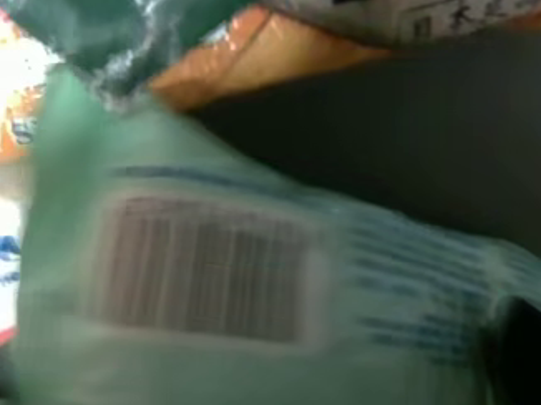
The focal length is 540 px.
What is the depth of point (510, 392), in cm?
8.3
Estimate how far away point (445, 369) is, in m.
0.085
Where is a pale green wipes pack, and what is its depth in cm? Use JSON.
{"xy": [246, 307], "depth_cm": 7.3}
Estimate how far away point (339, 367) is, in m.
0.076
